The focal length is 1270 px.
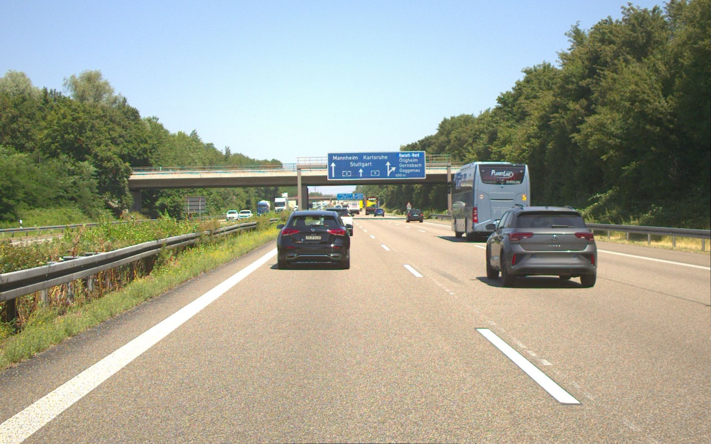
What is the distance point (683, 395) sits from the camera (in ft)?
34.1

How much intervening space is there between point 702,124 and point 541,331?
46.0m

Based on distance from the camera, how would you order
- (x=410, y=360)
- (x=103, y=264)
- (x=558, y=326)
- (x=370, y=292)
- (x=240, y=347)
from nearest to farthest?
1. (x=410, y=360)
2. (x=240, y=347)
3. (x=558, y=326)
4. (x=103, y=264)
5. (x=370, y=292)

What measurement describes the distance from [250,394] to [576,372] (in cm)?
333

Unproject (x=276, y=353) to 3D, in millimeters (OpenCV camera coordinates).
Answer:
(-802, 1410, 13275)

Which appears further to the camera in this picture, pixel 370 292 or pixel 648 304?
pixel 370 292

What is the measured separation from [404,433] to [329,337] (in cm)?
632

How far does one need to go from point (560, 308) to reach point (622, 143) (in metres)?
57.2

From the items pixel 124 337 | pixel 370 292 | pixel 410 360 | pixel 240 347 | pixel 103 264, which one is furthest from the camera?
pixel 370 292

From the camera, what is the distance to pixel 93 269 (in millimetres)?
18943

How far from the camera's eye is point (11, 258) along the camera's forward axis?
48.7ft

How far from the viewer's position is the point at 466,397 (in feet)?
33.4

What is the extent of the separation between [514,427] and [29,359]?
531 cm

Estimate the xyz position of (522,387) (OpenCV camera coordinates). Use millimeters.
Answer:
(1448, 1441, 10850)

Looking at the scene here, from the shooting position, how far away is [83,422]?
893 cm

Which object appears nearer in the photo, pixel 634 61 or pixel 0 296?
pixel 0 296

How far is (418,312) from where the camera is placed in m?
18.6

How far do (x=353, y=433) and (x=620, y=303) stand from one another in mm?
12443

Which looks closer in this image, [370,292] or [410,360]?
[410,360]

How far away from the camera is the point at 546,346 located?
14139 millimetres

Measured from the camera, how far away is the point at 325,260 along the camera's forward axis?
1129 inches

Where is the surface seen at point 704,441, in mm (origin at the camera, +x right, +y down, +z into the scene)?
(2316, 1470, 8360)

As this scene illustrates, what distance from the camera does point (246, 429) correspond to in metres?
8.80
